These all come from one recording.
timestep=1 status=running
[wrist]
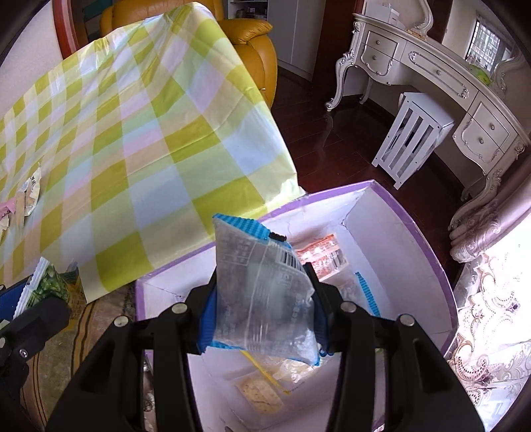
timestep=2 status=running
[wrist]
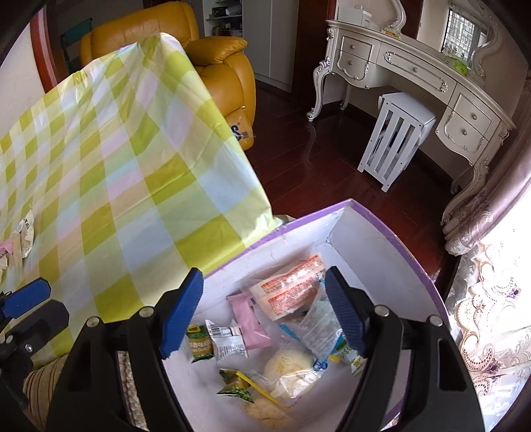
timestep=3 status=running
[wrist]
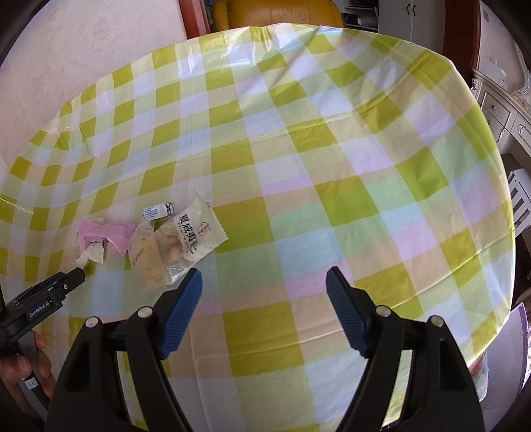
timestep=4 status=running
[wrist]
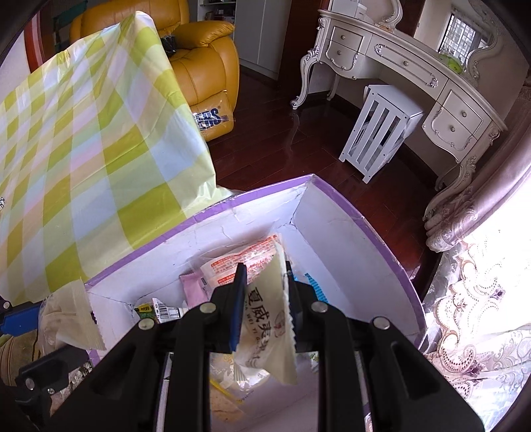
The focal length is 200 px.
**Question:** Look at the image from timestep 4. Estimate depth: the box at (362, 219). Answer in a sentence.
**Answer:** Along the camera's viewing axis, the box at (362, 219) is 0.210 meters out.

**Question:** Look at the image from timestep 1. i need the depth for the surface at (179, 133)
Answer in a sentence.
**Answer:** Seen from the camera, the surface at (179, 133) lies at a depth of 0.219 meters.

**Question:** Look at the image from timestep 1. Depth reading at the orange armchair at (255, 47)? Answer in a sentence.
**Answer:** From the lens, the orange armchair at (255, 47) is about 0.737 meters away.

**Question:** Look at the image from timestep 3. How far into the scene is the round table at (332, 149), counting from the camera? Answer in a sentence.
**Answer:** The z-distance from the camera to the round table at (332, 149) is 0.241 meters.

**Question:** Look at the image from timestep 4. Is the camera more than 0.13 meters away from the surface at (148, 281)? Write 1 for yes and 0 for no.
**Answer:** 1

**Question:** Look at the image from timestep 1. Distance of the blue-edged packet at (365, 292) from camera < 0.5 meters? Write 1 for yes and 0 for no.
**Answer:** 1

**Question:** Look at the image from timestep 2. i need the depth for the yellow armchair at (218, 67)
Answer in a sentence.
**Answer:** From the look of it, the yellow armchair at (218, 67) is 0.786 meters from the camera.

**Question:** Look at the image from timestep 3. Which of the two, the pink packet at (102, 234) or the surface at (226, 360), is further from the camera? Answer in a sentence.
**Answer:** Out of the pink packet at (102, 234) and the surface at (226, 360), the one further from the camera is the pink packet at (102, 234).

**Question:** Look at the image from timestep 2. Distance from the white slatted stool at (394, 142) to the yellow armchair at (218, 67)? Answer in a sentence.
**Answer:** As the crow flies, the yellow armchair at (218, 67) to the white slatted stool at (394, 142) is 0.936 meters.

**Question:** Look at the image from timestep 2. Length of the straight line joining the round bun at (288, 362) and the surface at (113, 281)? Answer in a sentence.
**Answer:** The distance from the round bun at (288, 362) to the surface at (113, 281) is 0.219 meters.

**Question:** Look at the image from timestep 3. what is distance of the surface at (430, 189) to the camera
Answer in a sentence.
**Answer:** Along the camera's viewing axis, the surface at (430, 189) is 0.183 meters out.

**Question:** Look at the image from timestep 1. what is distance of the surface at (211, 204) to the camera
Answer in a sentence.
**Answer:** The surface at (211, 204) appears at a camera distance of 0.176 meters.

